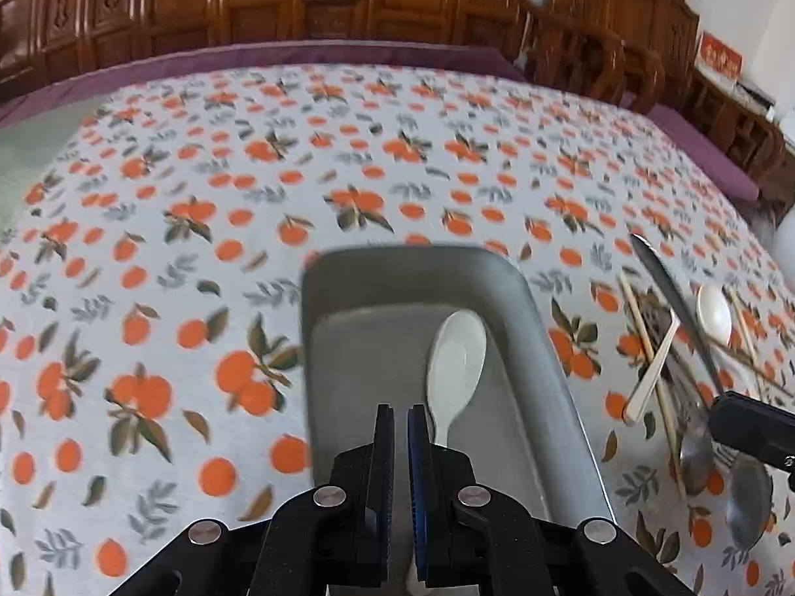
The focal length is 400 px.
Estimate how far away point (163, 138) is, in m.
0.363
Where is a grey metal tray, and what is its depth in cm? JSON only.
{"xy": [540, 357], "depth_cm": 20.3}
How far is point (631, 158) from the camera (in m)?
0.488
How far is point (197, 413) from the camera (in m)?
0.200
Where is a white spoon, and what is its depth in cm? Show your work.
Location: (455, 364)
Edge pixels: (427, 371), (477, 384)
Size in pixels = sqrt((477 - 427)^2 + (384 - 371)^2) = 52 px
Real size: about 2.9 cm
Distance = focal length * real size / size in pixels = 400 * 2.9 / 52 = 22.3 cm
